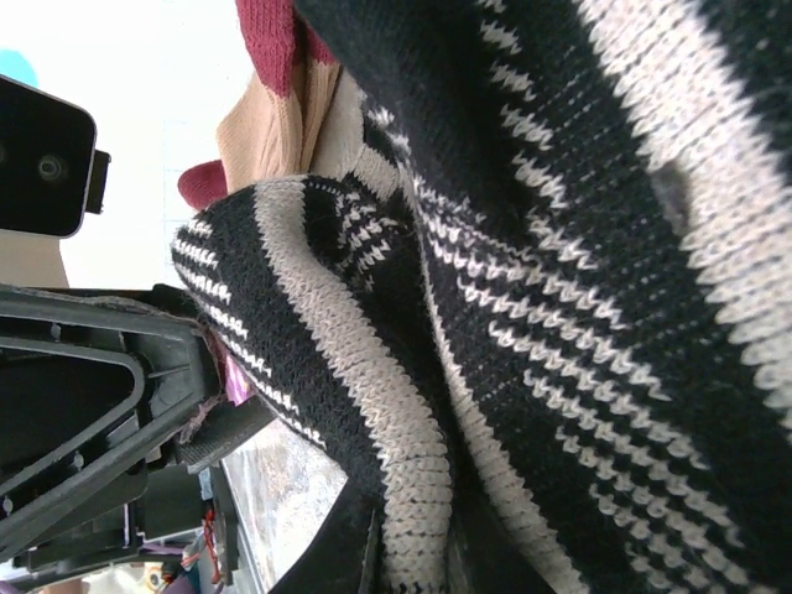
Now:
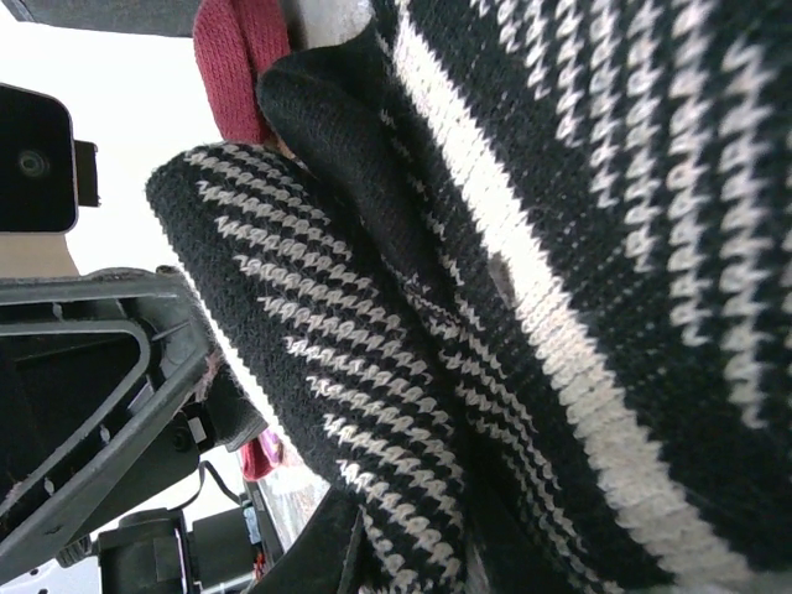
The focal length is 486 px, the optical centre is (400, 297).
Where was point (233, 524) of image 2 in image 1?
[185, 478]
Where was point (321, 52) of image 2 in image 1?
out of view
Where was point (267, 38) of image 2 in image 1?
out of view
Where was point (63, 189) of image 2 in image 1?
moved
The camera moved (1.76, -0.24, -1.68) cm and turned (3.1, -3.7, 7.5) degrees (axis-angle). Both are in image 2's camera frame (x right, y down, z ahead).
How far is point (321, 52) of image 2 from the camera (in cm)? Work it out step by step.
In image 1: out of view, so can't triangulate
Depth ≈ 10.4 cm
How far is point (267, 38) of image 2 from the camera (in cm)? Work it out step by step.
In image 1: out of view, so can't triangulate
Depth ≈ 14.8 cm
